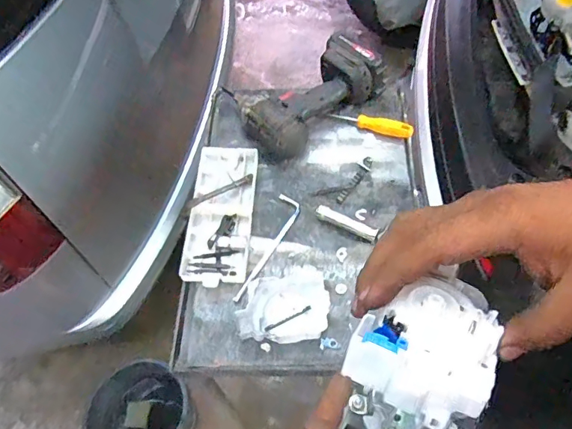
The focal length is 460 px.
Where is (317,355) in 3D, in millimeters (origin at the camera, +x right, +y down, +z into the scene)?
(40, 174, 557)

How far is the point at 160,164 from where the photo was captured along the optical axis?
1.344m

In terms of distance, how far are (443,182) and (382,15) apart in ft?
3.387

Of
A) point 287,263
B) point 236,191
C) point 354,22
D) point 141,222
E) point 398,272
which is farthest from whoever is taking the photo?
point 354,22

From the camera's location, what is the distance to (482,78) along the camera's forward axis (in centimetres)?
130.5

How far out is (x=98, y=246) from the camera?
3.671 feet

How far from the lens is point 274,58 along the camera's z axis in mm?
2156

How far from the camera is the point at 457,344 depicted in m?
0.239

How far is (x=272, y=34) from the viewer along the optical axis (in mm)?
2152

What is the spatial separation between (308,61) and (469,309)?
6.873ft

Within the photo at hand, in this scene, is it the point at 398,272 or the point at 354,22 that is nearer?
the point at 398,272

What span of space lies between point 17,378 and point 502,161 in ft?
5.120

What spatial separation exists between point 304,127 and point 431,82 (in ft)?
2.721

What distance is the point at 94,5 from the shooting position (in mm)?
1111

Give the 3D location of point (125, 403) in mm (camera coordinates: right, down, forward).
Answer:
(-450, 533, 1299)

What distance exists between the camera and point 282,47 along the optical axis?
7.124ft

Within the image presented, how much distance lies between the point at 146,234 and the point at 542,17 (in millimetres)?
1106

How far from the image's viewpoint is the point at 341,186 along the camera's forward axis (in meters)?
0.682

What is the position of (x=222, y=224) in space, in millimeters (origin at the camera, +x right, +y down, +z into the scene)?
(-88, 14, 654)

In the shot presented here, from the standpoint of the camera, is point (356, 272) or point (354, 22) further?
point (354, 22)

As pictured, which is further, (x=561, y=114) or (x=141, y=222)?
(x=141, y=222)

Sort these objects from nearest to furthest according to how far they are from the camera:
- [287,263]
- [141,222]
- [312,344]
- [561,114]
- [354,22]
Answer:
[312,344] → [287,263] → [561,114] → [141,222] → [354,22]

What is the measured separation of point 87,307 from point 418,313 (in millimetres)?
993
